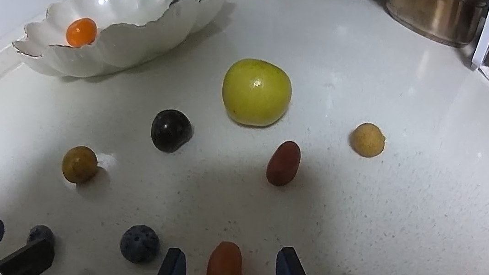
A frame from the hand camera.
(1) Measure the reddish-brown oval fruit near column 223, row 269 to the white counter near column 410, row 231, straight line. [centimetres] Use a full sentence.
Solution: The white counter lies at a distance from the reddish-brown oval fruit near column 223, row 269 of about 11.6 centimetres.
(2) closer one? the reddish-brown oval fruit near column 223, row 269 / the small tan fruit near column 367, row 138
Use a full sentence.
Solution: Of the reddish-brown oval fruit near column 223, row 269 and the small tan fruit near column 367, row 138, nearest the camera position is the reddish-brown oval fruit.
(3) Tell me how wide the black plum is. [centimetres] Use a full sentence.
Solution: To grasp the black plum, the gripper must open about 3.0 centimetres.
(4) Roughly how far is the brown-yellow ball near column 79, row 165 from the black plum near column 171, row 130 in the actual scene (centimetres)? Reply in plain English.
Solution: Straight-line distance, the brown-yellow ball to the black plum: 7.0 centimetres.
